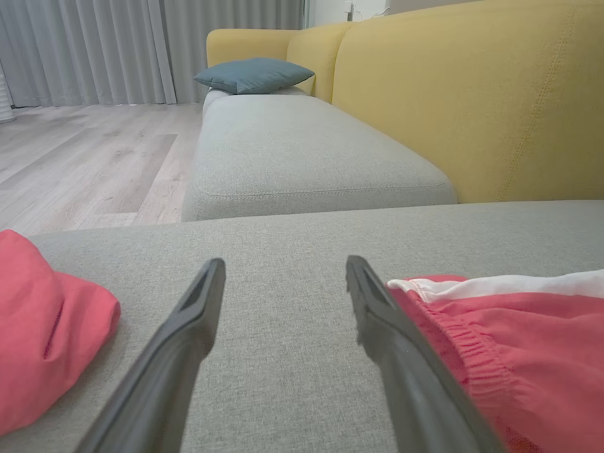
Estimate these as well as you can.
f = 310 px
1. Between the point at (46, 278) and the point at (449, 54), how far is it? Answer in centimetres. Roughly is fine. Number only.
86
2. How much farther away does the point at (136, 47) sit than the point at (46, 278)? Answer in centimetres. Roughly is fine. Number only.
283
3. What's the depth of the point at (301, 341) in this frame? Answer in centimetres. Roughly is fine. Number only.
22
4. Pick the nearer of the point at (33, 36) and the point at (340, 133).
point at (340, 133)
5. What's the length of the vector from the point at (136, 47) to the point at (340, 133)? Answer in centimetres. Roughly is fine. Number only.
324
